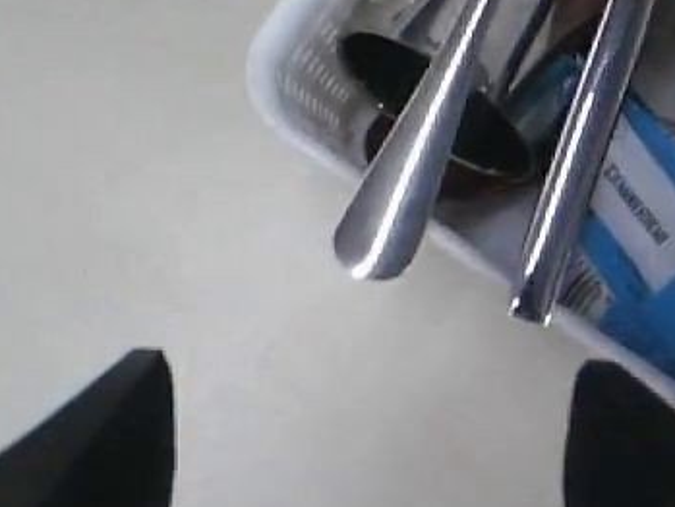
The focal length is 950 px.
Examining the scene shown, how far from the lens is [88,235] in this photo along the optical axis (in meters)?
0.317

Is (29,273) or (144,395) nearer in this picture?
(144,395)

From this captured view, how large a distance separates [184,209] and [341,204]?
52 mm

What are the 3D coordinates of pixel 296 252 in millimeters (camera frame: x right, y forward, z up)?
(-13, 309, 0)

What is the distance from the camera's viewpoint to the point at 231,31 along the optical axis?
314 millimetres

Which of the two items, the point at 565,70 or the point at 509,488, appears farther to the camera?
the point at 509,488

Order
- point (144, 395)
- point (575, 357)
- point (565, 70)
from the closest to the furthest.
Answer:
point (144, 395)
point (565, 70)
point (575, 357)

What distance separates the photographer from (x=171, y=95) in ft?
1.034

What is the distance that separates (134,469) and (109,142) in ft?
0.755

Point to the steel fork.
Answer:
[449,88]

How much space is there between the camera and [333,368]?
0.307m

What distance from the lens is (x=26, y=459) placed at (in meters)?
0.090

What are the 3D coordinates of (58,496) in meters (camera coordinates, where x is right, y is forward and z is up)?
(-0.023, 0.083, -0.020)

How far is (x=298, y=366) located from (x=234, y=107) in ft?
0.286

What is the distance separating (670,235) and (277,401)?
141 mm

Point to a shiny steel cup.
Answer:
[465,138]

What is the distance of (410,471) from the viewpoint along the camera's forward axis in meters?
0.303

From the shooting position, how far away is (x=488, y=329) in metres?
0.302

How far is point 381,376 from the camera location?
1.002 ft
